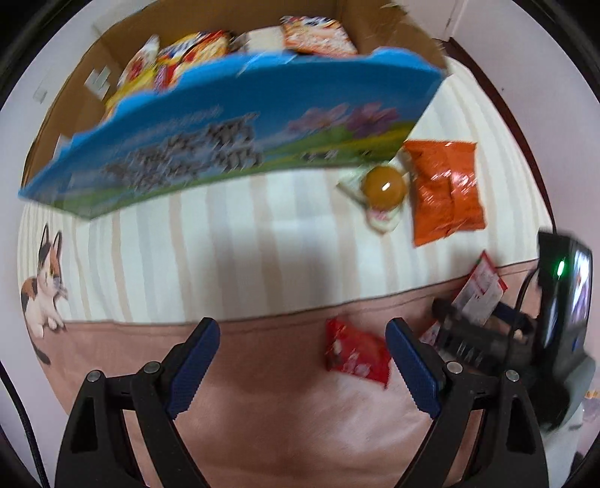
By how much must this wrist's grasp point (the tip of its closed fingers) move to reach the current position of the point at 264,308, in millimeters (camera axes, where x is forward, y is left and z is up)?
(52, 29, -9)

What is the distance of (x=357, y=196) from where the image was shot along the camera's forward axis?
0.186 meters

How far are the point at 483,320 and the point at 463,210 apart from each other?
0.356 ft

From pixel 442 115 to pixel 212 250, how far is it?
276 millimetres

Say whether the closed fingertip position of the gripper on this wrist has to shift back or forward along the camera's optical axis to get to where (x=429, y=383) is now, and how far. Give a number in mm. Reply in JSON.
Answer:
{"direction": "back", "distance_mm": 69}

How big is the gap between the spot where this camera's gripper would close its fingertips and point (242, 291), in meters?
0.070

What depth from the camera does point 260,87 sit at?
0.270ft

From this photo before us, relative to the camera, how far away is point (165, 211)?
0.181m

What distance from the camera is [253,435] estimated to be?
0.591 ft

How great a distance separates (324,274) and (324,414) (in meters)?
0.141

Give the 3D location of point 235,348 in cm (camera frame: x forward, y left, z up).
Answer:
(18.7, 5.8, -8.5)

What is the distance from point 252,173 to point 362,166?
0.096 m

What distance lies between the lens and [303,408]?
18.4 cm

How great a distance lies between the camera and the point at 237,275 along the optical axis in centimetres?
18.1

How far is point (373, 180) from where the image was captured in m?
0.178

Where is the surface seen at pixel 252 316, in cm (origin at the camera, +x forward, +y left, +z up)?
(18.3, 3.9, -5.2)

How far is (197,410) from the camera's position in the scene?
0.596ft

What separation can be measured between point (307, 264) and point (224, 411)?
17.2 cm

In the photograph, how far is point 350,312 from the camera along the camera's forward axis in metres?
0.185

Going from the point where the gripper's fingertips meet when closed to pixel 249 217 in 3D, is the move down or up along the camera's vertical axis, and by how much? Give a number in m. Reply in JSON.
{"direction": "up", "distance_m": 0.064}

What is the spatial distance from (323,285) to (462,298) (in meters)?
0.138

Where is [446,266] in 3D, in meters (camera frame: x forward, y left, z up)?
(0.186, -0.138, -0.012)

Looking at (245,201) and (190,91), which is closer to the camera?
(190,91)

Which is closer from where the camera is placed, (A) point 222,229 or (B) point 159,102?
(B) point 159,102

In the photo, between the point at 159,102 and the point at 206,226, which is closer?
the point at 159,102
